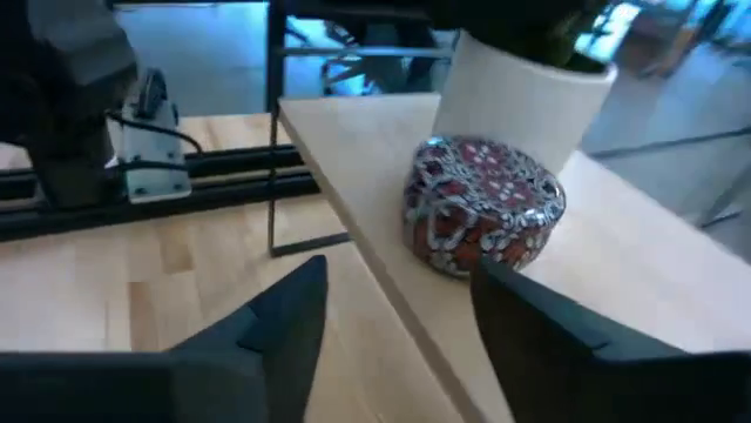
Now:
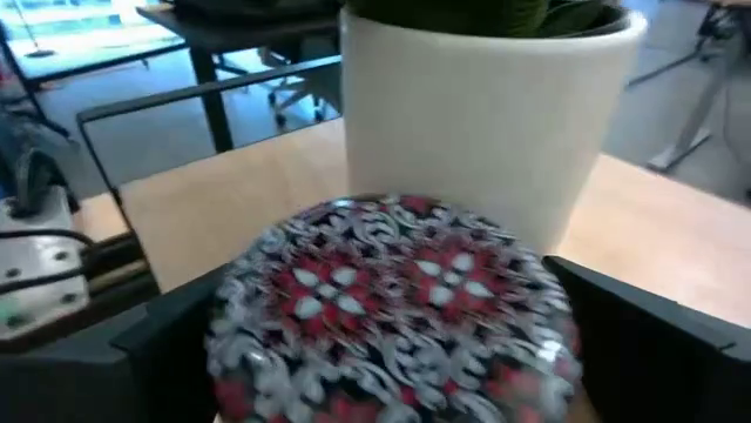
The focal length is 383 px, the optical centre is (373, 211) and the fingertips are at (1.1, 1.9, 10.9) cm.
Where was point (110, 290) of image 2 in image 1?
[207, 190]
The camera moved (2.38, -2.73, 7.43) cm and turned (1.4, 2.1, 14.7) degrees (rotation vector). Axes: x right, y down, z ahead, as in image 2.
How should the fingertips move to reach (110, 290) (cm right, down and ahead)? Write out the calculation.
In image 1: (207, 190)
Lens distortion: small
With the camera's turn undone = (207, 190) rotated by (-1.4, -2.1, -14.7) degrees = (191, 244)
Parallax in x = 191 − 110 = 81 px
Pixels from centre = 191 − 373 = -182 px
Depth = (focal length × move right − pixels from centre × move ahead) / parallax = (383 × 2.38 − (-182) × 7.43) / 81 = (911.54 − (-1352.26)) / 81 = 2263.8 / 81 = 27.9 cm
Right of the camera ≈ -19.4 cm
Down from the camera ≈ 5.8 cm
Offset = (right, down, depth) − fingertips = (-19.4, 5.8, 27.9) − (1.1, 1.9, 10.9) = (-20.5, 3.9, 17.0) cm
Is that point where the fingertips would close? no
